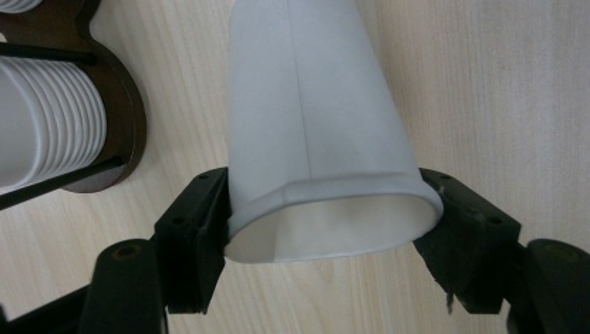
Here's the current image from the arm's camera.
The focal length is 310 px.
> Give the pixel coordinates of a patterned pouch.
patterned pouch not visible
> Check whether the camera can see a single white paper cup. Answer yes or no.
yes
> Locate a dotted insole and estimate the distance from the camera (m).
not in frame
